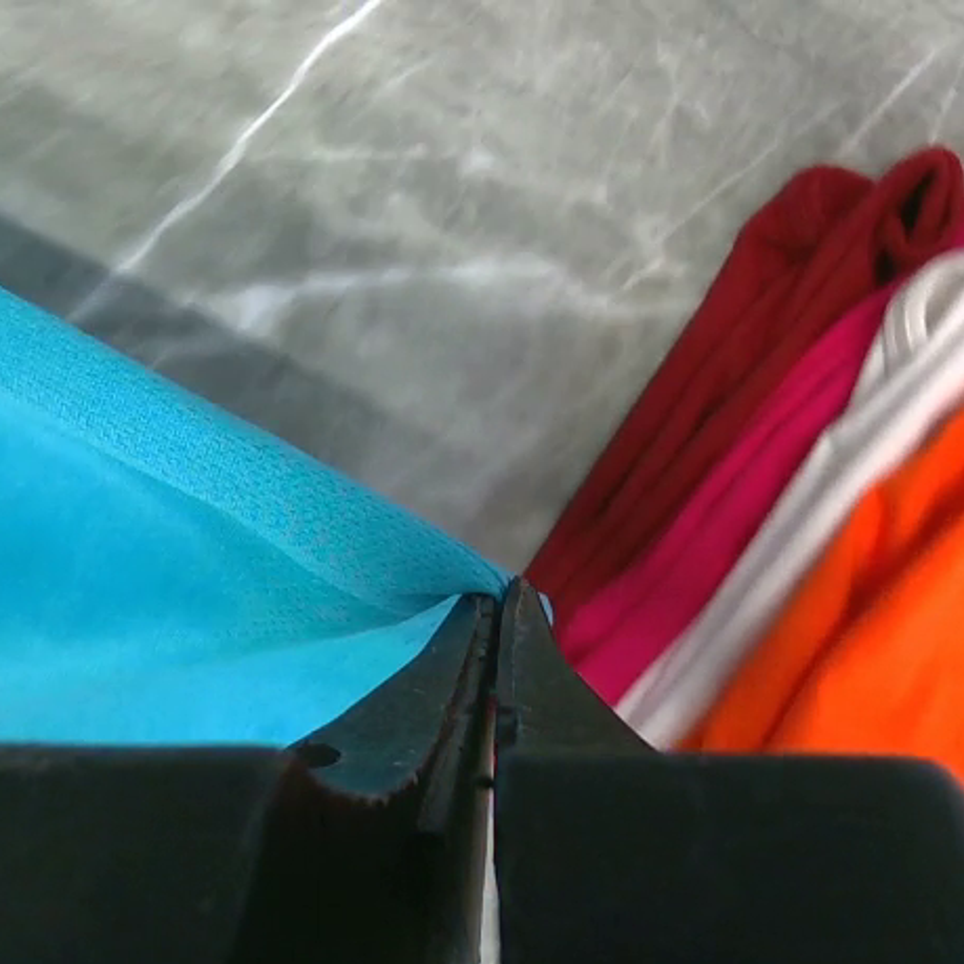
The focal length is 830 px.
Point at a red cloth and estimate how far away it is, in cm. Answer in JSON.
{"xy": [839, 236], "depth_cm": 23.0}
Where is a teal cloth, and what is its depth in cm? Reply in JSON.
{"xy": [87, 557], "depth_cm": 18.3}
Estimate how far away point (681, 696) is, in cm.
23.6
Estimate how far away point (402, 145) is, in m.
0.198
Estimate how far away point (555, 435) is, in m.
0.250
